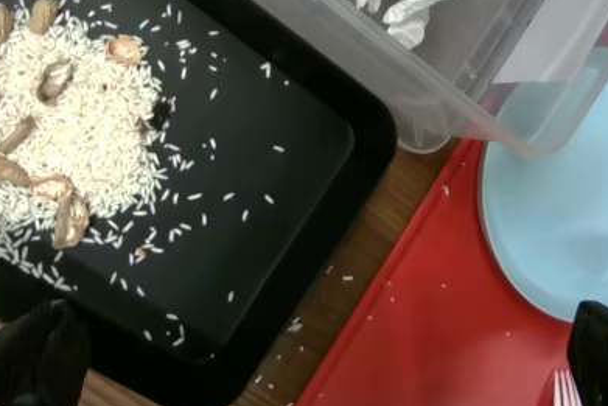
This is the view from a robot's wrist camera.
Which sideways direction is toward the black tray seen at x=302, y=109 for the gripper, left or right?
left

What horizontal direction in the frame should the red tray seen at x=447, y=350 be shifted so that it lines up with the gripper?
left

Which direction, right or left, would a robot push the plate seen at x=593, y=207 to get it to the red tray seen at x=447, y=350?
left

